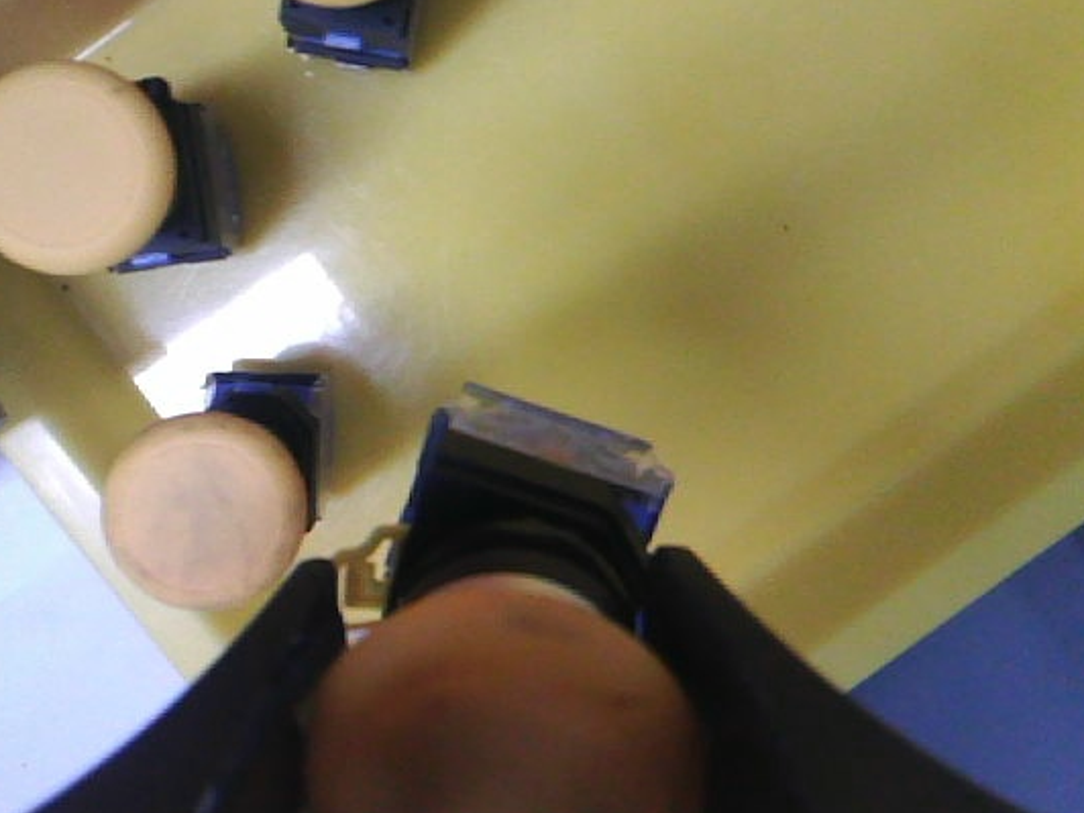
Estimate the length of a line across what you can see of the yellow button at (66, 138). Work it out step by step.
Actual size ≈ 3.8 cm
Opposite edges: (66, 62), (66, 274)
Size in the image = 274 − 62 = 212 px
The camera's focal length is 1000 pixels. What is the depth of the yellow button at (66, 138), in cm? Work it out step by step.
Depth = focal length × actual size ÷ size in the image = 1000 × 3.8 ÷ 212 = 17.9 cm
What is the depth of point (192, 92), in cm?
25.8
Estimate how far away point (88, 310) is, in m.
0.261
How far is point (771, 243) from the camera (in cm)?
26.5
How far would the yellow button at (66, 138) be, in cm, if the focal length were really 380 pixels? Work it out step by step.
Depth = focal length × actual size ÷ size in the image = 380 × 3.8 ÷ 212 = 6.8 cm
